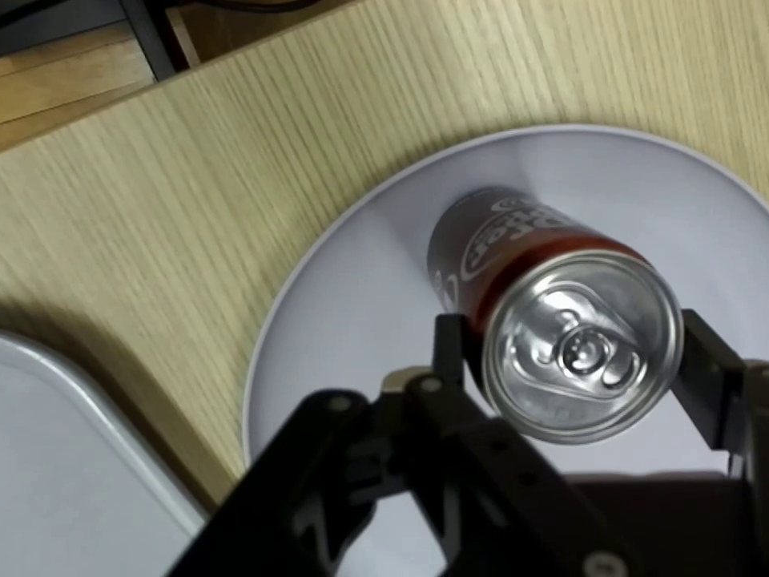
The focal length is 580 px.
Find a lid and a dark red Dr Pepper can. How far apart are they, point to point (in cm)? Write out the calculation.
Lid: at (583, 335), depth ~ 15.0 cm
Dark red Dr Pepper can: at (561, 295), depth ~ 14.9 cm
Gap in the image plane ~ 1.2 cm
Depth gap = 15.0 - 14.9 = 0.1 cm
Total distance = sqrt(gap in the image plane**2 + depth gap**2) = sqrt(1.2**2 + 0.1**2) = 1.2 cm
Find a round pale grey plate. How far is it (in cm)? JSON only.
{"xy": [640, 187], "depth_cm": 24.3}
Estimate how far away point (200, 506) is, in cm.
25.3
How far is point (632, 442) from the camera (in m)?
0.29
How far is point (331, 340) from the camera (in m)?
0.25
